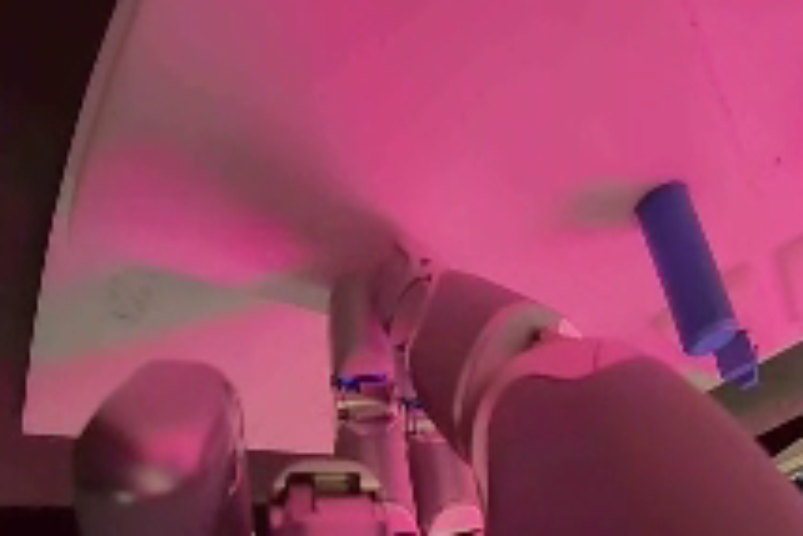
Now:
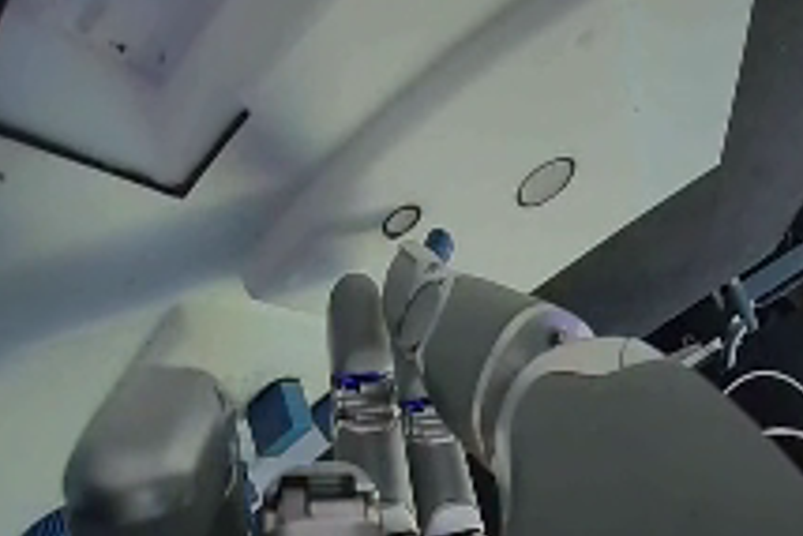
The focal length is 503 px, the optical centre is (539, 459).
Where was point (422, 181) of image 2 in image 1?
out of view
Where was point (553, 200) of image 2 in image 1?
out of view
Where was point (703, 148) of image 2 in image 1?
out of view
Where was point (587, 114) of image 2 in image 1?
out of view
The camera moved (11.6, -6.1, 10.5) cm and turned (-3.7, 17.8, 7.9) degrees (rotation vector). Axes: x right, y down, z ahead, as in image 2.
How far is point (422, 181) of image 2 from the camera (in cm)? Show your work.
Match in image 1: out of view, so can't triangulate
Depth by eye ≈ 12.7 cm
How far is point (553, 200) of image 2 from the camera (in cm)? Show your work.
Match in image 1: out of view, so can't triangulate
Depth by eye ≈ 18.0 cm
